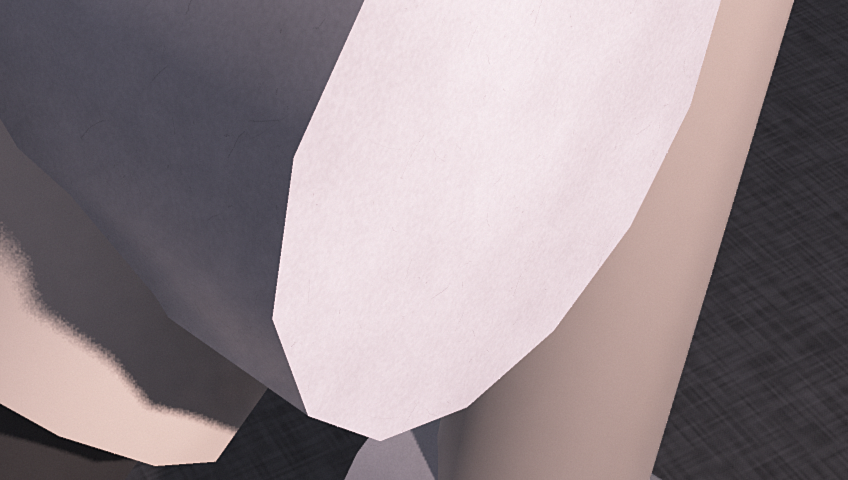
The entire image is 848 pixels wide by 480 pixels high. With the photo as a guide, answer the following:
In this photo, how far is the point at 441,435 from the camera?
566mm

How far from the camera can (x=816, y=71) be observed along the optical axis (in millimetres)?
1056

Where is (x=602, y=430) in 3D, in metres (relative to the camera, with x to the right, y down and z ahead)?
(0.062, 0.066, 0.513)

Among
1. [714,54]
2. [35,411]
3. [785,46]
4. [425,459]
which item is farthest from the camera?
[785,46]

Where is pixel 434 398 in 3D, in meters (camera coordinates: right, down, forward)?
(0.002, 0.025, 0.239)

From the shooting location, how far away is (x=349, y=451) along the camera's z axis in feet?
2.62

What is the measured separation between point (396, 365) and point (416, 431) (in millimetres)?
358

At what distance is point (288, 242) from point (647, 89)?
86mm

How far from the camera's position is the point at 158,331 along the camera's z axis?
0.23 metres

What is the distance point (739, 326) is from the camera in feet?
2.85

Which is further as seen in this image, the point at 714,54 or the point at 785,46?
the point at 785,46

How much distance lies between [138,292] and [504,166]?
57 mm

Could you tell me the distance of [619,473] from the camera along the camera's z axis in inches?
20.83

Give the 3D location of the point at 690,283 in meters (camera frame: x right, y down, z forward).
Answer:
(0.088, 0.014, 0.490)

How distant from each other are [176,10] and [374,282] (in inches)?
1.83

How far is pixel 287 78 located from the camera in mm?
180

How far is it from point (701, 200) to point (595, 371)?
2.79 inches

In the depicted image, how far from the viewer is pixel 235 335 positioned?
20.7cm

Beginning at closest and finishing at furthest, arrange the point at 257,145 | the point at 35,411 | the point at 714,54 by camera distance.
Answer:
the point at 257,145, the point at 35,411, the point at 714,54

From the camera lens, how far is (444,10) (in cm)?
18.9

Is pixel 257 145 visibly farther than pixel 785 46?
No

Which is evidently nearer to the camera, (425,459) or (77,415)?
(77,415)
